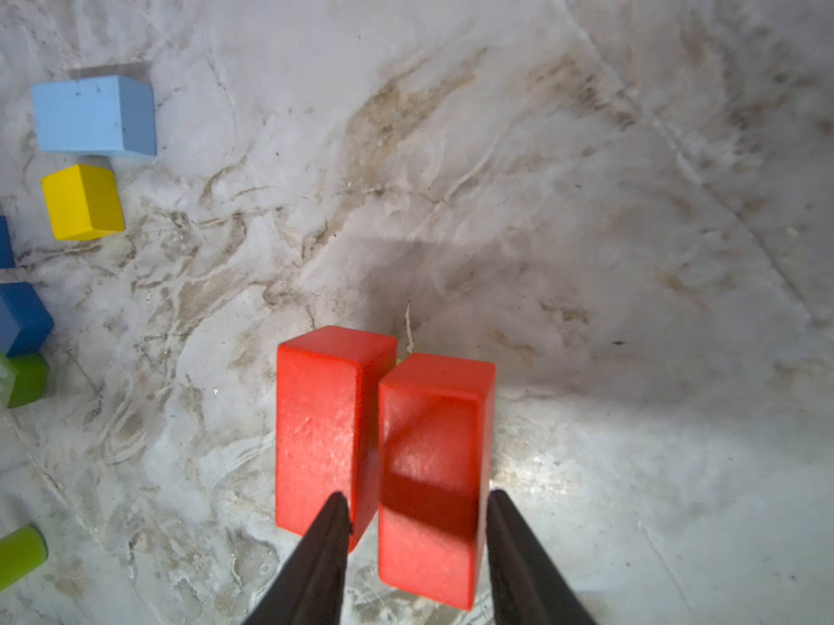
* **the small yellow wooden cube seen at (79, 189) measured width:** 34 mm
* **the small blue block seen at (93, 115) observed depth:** 159 mm
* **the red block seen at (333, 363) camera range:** 100 mm
